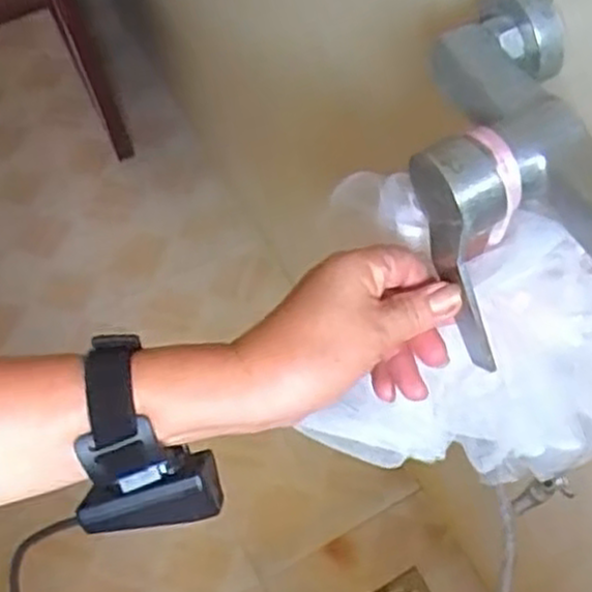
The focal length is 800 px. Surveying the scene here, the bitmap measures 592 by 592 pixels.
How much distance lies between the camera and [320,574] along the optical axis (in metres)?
1.292

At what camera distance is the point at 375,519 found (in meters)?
1.323

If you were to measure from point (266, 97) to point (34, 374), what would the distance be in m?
1.255

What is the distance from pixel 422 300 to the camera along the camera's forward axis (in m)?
0.422

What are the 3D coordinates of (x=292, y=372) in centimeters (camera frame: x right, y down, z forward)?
(-0.1, 3.6, 38.2)

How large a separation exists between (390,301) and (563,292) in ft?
0.366

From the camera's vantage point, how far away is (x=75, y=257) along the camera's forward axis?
5.886ft

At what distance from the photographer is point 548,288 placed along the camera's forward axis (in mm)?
456

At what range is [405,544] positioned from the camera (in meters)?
1.303

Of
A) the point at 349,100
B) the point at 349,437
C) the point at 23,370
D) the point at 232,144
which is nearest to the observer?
the point at 23,370

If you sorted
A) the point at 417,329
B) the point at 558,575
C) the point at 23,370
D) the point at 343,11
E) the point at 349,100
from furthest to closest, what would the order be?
the point at 349,100
the point at 343,11
the point at 558,575
the point at 417,329
the point at 23,370

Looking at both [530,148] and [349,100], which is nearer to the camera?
[530,148]

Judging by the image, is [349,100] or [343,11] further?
[349,100]

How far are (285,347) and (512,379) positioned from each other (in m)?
0.160

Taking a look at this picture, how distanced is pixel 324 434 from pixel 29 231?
4.822ft

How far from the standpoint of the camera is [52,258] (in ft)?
5.921

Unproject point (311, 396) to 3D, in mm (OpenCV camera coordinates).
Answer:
(8, 49, 387)

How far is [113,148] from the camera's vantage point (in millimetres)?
1778

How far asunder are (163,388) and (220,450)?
1041mm

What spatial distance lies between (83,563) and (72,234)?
0.752 meters

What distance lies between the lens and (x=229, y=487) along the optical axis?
4.434ft

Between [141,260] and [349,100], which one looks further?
[141,260]

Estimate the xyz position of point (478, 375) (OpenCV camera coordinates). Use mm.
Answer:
(105, 45, 453)
